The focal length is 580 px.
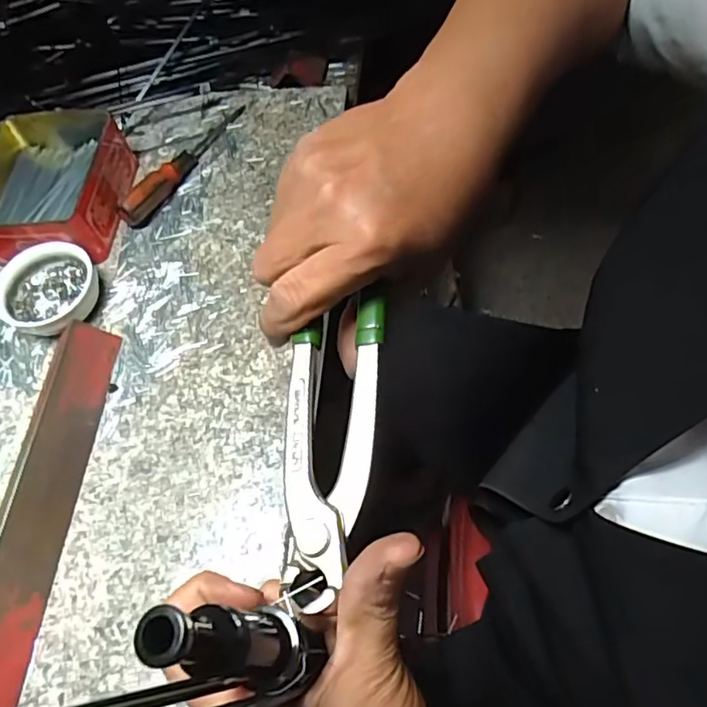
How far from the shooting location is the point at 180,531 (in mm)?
339

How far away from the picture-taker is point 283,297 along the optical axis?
0.23 metres

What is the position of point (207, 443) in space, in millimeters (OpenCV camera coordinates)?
(-94, 58, 367)

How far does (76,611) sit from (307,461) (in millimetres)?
207

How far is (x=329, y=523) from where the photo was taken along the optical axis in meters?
0.20

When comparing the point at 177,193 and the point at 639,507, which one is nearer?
the point at 639,507

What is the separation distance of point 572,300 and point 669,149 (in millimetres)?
349

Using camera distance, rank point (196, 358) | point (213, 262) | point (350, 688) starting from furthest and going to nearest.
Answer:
point (213, 262)
point (196, 358)
point (350, 688)

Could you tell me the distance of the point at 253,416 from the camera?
372mm

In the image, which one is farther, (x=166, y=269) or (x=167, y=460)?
(x=166, y=269)

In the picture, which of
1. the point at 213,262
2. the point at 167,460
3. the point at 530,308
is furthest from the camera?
the point at 530,308

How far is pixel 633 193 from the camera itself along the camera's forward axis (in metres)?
1.24

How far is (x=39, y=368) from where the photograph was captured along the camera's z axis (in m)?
0.41

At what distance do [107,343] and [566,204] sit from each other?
1.07m

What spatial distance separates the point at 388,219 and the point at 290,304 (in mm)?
50

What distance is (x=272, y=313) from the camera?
9.26 inches

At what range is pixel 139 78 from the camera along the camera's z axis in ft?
1.78

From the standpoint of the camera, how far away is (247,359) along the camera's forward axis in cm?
39.6

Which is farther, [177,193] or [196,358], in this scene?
[177,193]

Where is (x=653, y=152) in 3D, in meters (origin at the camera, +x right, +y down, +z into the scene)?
(0.599, -0.399, 1.191)

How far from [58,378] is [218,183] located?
0.684ft

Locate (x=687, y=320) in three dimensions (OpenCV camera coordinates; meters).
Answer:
(0.146, -0.014, 0.258)

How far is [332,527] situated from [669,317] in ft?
0.58
